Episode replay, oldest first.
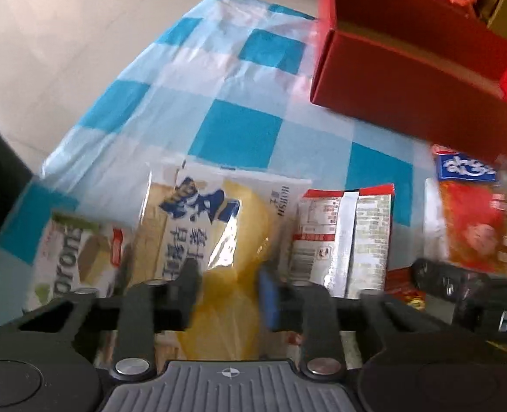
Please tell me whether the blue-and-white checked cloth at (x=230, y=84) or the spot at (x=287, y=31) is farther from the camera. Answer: spot at (x=287, y=31)
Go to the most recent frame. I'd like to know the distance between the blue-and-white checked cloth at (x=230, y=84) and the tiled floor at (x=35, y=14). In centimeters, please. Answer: 98.2
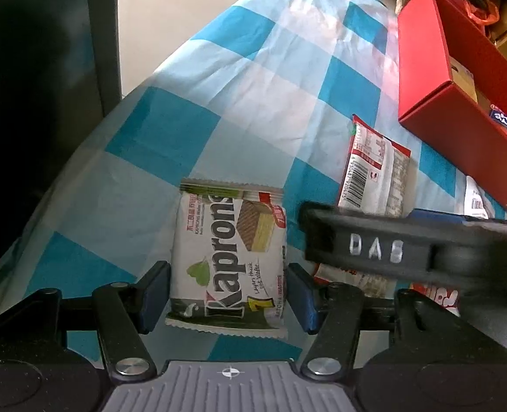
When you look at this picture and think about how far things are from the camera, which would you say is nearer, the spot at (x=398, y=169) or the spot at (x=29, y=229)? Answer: spot at (x=29, y=229)
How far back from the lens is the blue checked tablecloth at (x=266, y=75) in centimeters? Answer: 22.5
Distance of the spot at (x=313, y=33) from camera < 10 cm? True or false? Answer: False.
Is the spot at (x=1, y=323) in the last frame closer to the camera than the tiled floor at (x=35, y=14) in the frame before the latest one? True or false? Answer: True.
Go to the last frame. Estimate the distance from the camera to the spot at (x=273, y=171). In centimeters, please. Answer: 20.7
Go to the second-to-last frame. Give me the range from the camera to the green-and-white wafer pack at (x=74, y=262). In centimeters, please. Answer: 16.9
